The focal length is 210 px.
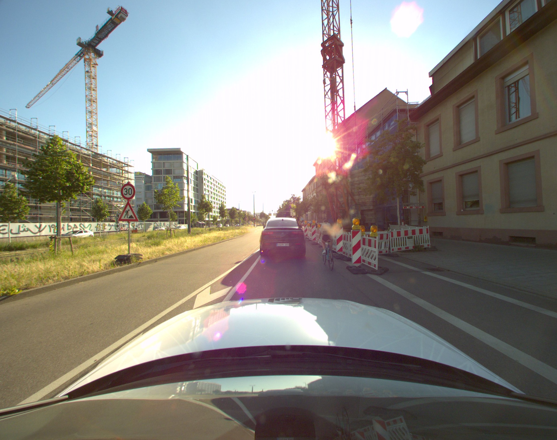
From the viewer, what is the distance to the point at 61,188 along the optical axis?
32.1 feet

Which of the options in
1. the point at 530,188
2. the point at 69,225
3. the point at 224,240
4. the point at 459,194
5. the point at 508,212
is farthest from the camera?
the point at 69,225

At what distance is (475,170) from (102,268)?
647 inches

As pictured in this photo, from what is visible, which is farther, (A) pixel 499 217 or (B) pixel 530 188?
(A) pixel 499 217

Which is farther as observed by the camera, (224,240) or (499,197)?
(224,240)

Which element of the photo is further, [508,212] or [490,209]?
[490,209]

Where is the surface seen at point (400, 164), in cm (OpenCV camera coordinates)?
(632, -286, 1112)

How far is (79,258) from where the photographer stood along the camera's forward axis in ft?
27.0

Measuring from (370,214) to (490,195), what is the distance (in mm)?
6329

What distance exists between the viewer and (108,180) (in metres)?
55.1

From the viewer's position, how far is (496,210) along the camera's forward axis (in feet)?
31.3

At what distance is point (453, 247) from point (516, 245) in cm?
217

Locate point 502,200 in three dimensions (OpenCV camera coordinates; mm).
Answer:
(9839, -782, 9328)

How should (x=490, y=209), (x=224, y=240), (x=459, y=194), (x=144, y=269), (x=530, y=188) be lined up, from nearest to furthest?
(x=144, y=269), (x=530, y=188), (x=490, y=209), (x=459, y=194), (x=224, y=240)

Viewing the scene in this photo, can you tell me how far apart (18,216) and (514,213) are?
124ft

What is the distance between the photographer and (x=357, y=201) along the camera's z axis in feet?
51.3

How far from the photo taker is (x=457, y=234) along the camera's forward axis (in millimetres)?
11654

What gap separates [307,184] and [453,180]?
159 ft

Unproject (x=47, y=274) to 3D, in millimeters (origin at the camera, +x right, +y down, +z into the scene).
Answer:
(-6601, 1538, 5861)

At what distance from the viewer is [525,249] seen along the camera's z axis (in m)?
8.01

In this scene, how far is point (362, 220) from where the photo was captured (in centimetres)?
1458

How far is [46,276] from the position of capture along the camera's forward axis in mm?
5653

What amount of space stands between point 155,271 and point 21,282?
2748 millimetres
